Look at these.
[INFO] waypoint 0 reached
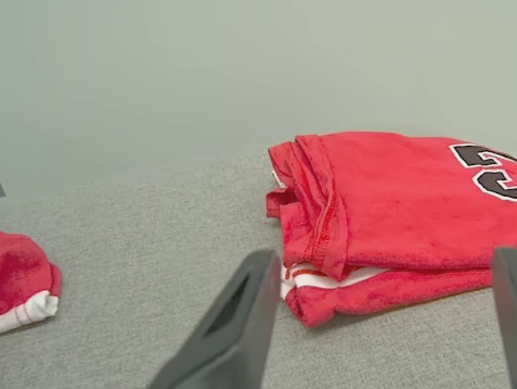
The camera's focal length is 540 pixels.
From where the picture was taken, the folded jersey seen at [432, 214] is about 32.4 cm away.
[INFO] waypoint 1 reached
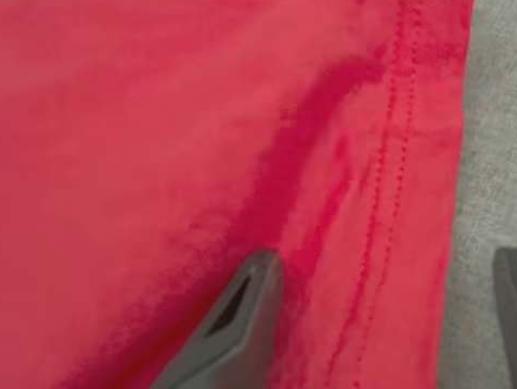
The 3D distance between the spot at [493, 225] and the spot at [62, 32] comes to 14.8 cm.
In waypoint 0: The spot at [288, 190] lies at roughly 36.4 cm from the camera.
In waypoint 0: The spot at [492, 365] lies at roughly 24.2 cm from the camera.
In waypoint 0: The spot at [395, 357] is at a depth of 25.7 cm.
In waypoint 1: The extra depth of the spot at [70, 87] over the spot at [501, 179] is 4.5 cm.
